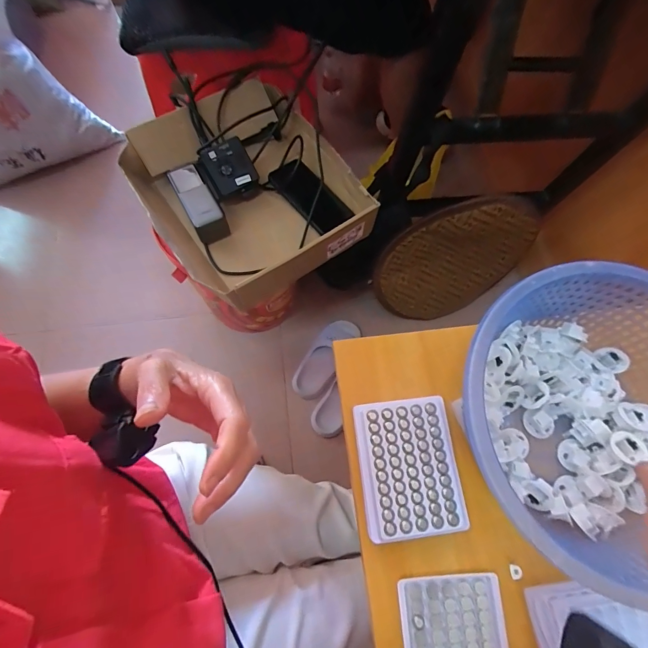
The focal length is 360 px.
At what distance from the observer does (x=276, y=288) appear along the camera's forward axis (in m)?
0.56

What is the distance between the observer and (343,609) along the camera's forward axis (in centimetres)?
47.8

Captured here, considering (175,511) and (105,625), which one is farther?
(175,511)

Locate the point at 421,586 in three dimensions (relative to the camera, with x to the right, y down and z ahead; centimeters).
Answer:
(9.4, 25.2, 34.3)

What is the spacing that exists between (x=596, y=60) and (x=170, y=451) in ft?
2.59

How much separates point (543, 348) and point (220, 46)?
66.9cm

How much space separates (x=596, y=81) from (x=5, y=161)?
49.42 inches

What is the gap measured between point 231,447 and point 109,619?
181 mm

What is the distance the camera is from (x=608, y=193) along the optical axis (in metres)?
0.70

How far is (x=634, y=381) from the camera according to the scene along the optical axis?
15.89 inches

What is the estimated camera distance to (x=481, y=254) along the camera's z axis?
83.0 centimetres

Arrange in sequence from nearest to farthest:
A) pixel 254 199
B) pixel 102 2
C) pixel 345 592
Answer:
pixel 345 592 → pixel 254 199 → pixel 102 2

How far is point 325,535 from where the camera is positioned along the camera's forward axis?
509mm

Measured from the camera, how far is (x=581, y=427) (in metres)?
0.37

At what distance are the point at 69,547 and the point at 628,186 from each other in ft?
3.07

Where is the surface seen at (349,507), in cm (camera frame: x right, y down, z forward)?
(4.0, 28.3, 55.1)

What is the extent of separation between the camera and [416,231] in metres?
0.70

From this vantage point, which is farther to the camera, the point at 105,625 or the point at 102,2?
the point at 102,2

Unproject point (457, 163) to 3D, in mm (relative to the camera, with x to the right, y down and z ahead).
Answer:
(348, -418, 929)

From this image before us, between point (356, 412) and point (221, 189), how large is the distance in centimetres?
43.6

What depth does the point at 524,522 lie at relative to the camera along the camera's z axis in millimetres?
278

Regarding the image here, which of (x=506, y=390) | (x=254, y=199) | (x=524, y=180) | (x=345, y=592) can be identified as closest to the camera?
(x=506, y=390)

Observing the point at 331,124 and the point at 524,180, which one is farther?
the point at 331,124
